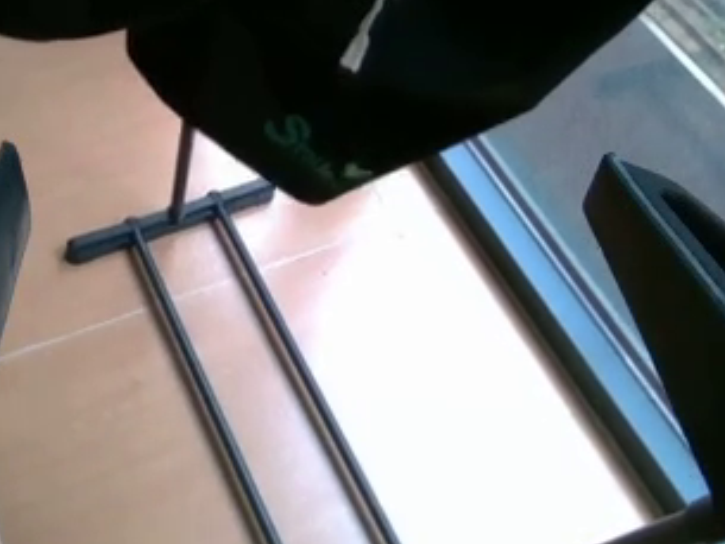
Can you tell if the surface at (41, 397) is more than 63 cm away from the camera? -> Yep
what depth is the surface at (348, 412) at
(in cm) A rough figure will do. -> About 126 cm
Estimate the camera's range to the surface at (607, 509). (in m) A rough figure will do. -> About 1.29 m
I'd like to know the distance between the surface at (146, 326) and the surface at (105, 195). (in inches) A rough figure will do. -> About 11 in
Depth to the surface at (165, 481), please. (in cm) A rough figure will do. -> About 113 cm
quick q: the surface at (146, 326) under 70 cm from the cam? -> Nope
